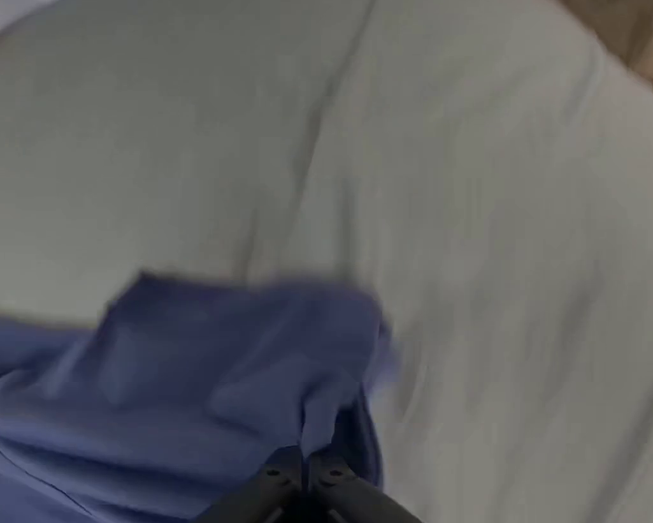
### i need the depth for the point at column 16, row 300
22.3cm

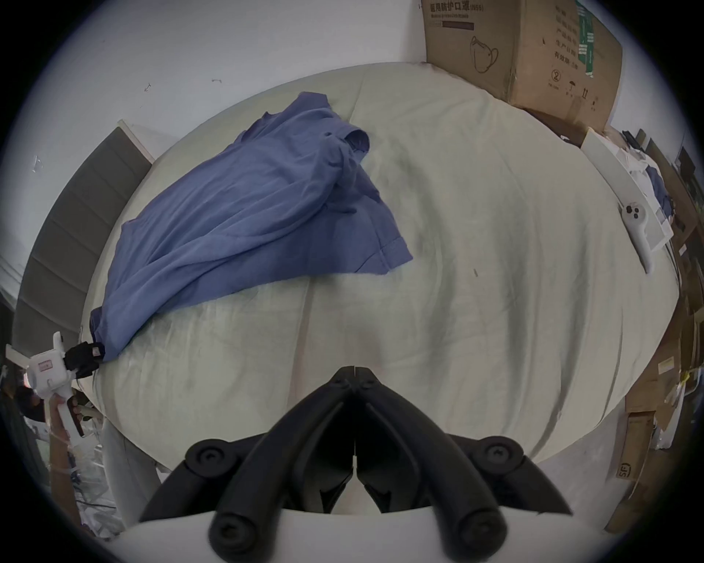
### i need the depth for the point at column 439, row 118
25.4cm

